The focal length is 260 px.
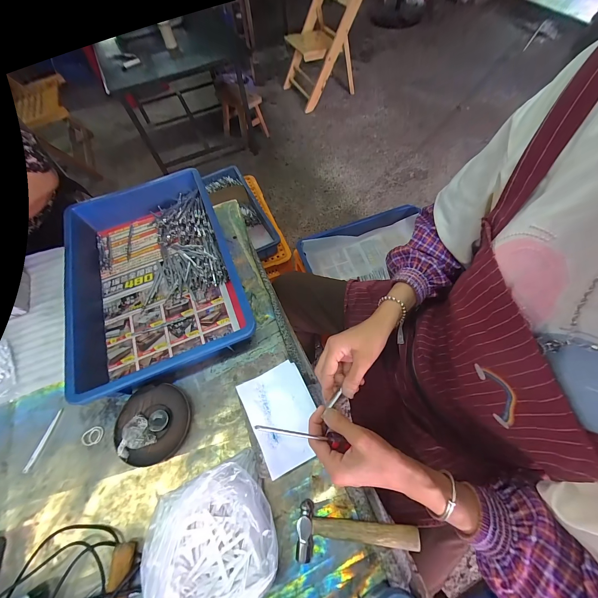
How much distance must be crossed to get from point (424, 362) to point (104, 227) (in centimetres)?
71.4

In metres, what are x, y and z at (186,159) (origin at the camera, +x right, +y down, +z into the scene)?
(-0.529, -0.657, 1.242)

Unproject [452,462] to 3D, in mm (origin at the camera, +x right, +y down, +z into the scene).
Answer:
(237, 252, 407)

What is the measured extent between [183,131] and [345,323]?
136.4 cm

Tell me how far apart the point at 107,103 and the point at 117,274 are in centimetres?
142.9

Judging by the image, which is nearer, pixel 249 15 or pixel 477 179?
pixel 477 179

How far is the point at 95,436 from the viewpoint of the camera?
1.366ft

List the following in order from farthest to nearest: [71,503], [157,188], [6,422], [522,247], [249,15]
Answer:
[249,15] → [157,188] → [6,422] → [71,503] → [522,247]

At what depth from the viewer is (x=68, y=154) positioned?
1.231 meters

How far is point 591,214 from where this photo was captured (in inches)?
7.37

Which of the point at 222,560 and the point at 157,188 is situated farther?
the point at 157,188

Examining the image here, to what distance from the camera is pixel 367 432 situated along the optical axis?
29.3 centimetres

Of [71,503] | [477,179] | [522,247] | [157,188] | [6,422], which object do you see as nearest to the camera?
[522,247]

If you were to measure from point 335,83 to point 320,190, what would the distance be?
59.3 cm

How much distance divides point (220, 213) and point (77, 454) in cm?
50.6

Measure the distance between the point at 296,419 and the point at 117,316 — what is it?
39.1cm

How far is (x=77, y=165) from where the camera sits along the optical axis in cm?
127.4

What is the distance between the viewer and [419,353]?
1.397ft

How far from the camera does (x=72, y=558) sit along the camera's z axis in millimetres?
355

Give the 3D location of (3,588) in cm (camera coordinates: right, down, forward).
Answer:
(-37.3, 36.6, 33.3)

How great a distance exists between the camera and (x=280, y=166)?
137.1cm

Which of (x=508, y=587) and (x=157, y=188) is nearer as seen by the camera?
(x=508, y=587)

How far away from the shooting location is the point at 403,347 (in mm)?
487
